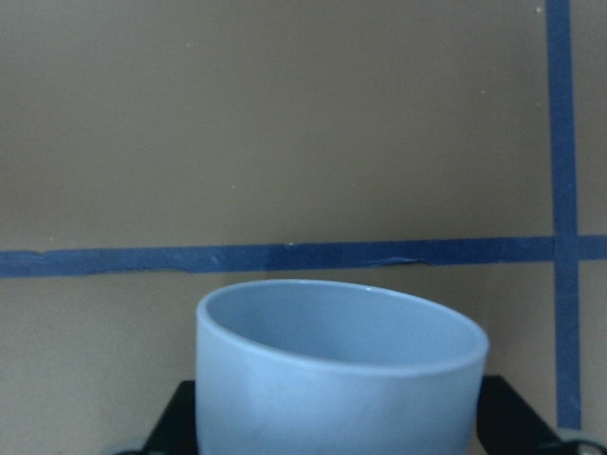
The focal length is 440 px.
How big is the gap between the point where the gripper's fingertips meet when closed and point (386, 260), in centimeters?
5.0

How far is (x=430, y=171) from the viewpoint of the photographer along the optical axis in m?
0.166

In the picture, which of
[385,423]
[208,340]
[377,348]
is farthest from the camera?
[377,348]

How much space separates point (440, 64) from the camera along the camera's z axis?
166 mm

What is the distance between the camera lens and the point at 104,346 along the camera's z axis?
15.9 centimetres

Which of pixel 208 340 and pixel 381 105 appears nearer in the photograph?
pixel 208 340

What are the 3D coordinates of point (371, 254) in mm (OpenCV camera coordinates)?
(25, 9, 165)

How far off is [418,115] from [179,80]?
89mm

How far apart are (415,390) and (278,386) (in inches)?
1.33

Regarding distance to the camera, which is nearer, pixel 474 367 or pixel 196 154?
pixel 474 367

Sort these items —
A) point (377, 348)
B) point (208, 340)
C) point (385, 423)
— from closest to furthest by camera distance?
point (385, 423) < point (208, 340) < point (377, 348)

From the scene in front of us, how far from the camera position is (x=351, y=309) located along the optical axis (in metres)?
0.156

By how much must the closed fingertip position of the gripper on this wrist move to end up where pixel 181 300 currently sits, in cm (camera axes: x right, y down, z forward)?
(-5.7, -3.2, 0.0)

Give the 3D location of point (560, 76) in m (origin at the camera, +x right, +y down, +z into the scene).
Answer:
(0.099, -0.059, 0.169)

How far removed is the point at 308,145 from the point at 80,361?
0.114 m

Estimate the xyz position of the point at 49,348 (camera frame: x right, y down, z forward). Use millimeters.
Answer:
(-92, 43, 158)

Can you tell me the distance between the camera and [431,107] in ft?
0.545

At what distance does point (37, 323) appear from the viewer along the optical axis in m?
0.157

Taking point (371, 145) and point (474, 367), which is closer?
point (474, 367)

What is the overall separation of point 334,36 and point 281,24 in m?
0.020

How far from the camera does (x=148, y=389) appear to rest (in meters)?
0.160

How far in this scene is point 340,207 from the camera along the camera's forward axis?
164 mm

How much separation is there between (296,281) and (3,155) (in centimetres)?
11.4

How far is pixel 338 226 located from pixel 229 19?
86 millimetres

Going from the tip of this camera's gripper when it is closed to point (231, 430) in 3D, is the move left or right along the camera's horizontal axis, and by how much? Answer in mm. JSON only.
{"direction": "left", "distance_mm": 31}

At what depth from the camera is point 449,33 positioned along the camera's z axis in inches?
6.55
